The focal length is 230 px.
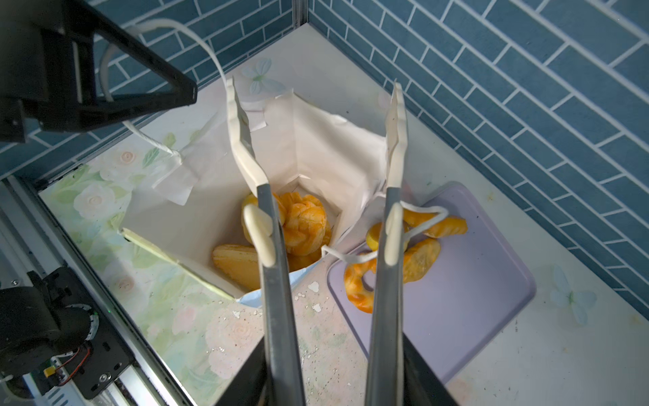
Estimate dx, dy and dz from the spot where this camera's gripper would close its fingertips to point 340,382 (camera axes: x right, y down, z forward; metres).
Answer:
(0.018, 0.223, 0.300)

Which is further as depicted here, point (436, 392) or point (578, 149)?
point (578, 149)

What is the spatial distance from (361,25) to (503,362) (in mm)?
747

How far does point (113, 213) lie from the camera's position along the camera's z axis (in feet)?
1.42

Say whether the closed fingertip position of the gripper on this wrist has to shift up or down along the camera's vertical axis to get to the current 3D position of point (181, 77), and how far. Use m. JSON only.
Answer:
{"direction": "up", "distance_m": 0.136}

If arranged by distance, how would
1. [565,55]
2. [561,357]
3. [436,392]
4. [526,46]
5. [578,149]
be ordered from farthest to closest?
[561,357] > [578,149] > [526,46] > [565,55] > [436,392]

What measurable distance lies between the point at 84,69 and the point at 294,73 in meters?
0.56

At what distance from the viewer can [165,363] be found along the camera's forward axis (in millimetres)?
376

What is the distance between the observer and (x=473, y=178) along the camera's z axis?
53.6 cm

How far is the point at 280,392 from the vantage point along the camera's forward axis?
0.06 metres

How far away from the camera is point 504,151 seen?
1.634ft

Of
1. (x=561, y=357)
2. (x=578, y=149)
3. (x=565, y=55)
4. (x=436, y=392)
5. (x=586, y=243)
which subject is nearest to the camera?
(x=436, y=392)

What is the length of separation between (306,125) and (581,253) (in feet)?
2.22

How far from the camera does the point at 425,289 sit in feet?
1.50

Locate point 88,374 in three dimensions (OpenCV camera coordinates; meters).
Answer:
(-0.372, 0.231, 0.349)

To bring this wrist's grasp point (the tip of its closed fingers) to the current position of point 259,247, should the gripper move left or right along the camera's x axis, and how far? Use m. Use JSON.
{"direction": "left", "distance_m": 0.023}

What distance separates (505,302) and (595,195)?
0.827 feet

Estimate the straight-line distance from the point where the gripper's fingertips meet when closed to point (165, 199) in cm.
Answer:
21.0

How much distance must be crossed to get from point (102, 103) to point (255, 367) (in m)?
0.15

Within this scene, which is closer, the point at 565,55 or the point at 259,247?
the point at 259,247

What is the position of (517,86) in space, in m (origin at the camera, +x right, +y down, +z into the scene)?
(0.335, -0.213, 0.410)

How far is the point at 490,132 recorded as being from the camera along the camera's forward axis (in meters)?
0.49

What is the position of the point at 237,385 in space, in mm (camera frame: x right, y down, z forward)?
(-28, 48, 67)

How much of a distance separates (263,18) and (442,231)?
0.65 m

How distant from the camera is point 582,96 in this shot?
0.36 metres

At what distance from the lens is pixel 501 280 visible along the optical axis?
487 mm

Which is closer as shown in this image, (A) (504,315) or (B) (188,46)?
(A) (504,315)
